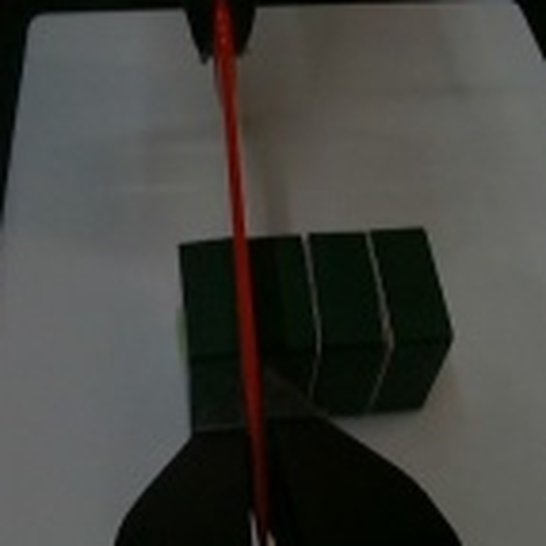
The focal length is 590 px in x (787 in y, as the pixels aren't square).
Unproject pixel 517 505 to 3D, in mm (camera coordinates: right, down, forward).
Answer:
(90, 65, 218)

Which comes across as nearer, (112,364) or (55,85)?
(112,364)

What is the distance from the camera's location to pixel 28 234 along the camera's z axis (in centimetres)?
26.0

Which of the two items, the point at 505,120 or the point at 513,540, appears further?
the point at 505,120

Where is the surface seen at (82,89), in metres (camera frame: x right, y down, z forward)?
(-0.100, -0.072, 0.307)

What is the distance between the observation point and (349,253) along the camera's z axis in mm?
209

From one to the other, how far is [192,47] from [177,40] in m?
0.01

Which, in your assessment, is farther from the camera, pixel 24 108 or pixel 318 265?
pixel 24 108

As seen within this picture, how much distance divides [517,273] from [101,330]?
186 millimetres

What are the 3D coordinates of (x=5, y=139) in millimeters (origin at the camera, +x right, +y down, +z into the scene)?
(-133, -50, 288)

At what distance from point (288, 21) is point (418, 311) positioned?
0.630 feet

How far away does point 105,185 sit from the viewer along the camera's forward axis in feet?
0.91

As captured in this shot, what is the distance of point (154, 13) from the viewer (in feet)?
1.12

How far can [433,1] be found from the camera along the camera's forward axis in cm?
36.4

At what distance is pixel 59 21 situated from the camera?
33.1cm

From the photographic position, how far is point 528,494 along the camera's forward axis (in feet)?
0.73

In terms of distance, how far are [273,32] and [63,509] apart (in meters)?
0.23

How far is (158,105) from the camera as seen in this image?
30.7 centimetres

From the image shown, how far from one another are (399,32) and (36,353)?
0.24m

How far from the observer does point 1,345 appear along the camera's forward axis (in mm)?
232

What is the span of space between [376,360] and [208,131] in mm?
143
